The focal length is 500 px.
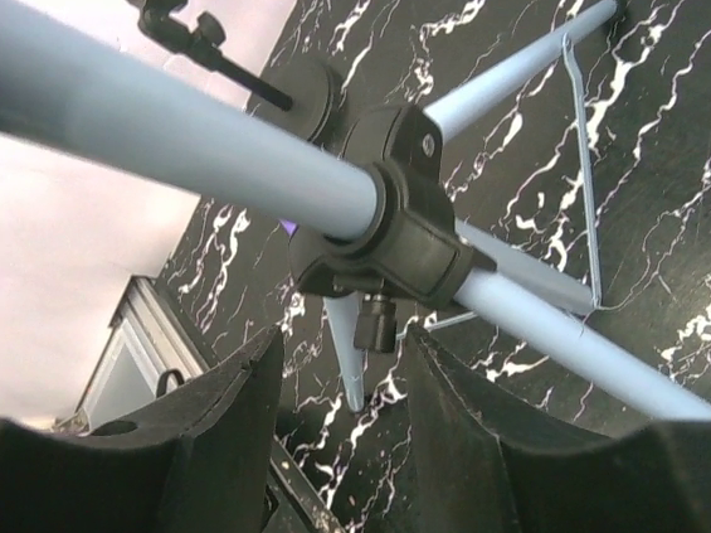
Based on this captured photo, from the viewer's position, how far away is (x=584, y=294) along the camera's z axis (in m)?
0.308

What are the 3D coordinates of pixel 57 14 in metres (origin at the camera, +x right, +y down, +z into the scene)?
(-0.304, -0.256, 0.496)

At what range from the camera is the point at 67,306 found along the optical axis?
0.681m

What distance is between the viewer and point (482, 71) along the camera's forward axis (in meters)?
0.419

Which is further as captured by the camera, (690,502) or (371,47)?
(371,47)

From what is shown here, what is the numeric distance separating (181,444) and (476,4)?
1.526 feet

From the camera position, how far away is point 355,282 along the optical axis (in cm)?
13.6

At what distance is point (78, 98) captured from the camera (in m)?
0.073

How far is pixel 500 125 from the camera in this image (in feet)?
1.314

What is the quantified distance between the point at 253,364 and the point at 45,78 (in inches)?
2.62

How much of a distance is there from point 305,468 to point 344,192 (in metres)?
0.414

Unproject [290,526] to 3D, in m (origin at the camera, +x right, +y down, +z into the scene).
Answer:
(-0.064, 0.252, 0.472)

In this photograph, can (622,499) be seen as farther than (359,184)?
No

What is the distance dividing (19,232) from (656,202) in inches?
25.97

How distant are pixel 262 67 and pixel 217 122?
1.907ft

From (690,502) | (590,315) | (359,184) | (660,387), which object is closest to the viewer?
(690,502)

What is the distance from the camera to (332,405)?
46.0 centimetres

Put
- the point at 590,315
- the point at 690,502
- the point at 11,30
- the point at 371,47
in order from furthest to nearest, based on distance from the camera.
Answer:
the point at 371,47, the point at 590,315, the point at 11,30, the point at 690,502

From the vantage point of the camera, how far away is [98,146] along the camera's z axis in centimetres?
7.9

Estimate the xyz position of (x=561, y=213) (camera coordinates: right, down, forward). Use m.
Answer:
(0.149, -0.038, 0.359)

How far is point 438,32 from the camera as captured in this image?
1.488 ft

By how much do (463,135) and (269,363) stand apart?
354 mm

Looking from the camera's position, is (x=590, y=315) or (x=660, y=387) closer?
(x=660, y=387)
